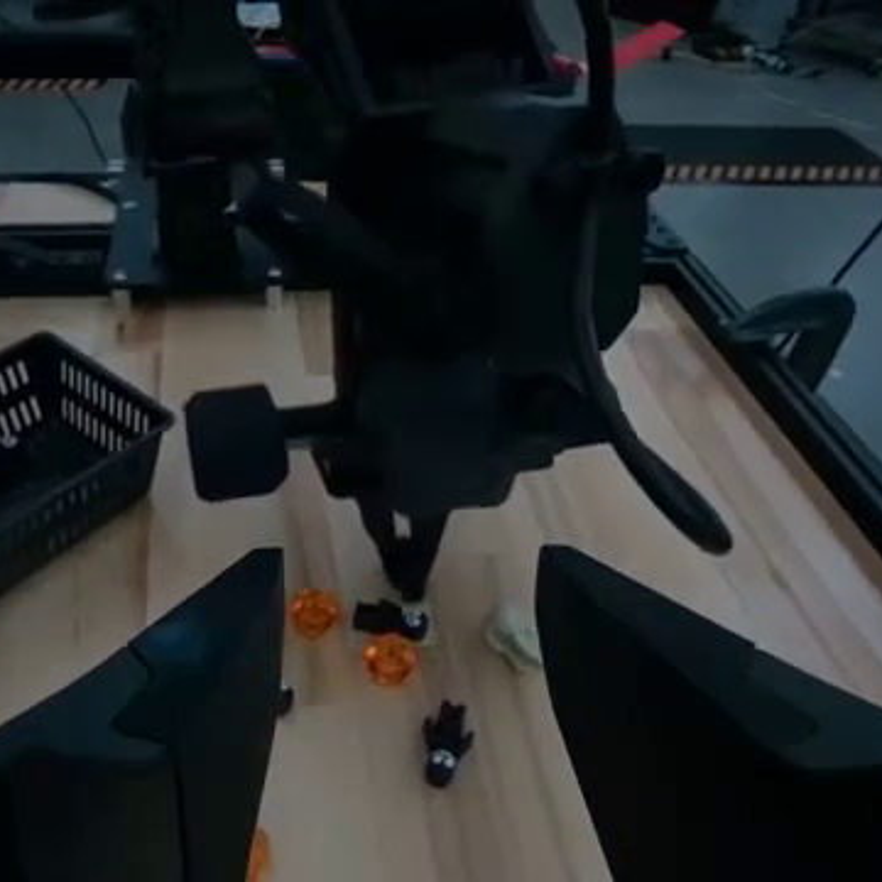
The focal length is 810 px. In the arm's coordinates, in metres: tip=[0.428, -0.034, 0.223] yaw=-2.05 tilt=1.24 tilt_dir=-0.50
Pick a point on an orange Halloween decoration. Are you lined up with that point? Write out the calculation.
Orange Halloween decoration: at (390, 657)
Where the gripper would land if lowered straight down: below the picture
Offset right in the picture ≈ 0.029 m
Offset up in the picture ≈ 0.148 m
Picture right, in the arm's axes = (cos(yaw), sin(yaw)) = (cos(-2.05), sin(-2.05)) = (-0.461, -0.887)
Picture up, in the arm's axes = (-sin(yaw), cos(yaw)) = (0.887, -0.461)
Move = offset right · picture right + offset up · picture up = 0.029 · (-0.461, -0.887) + 0.148 · (0.887, -0.461) = (0.118, -0.094) m
Target = tip + move = (0.428, -0.034) + (0.118, -0.094) = (0.546, -0.128) m
Length of the move = √(0.118² + (-0.094)²) = 0.151 m
Lined up (within 0.02 m)? 0.151 ≥ 0.02, so no
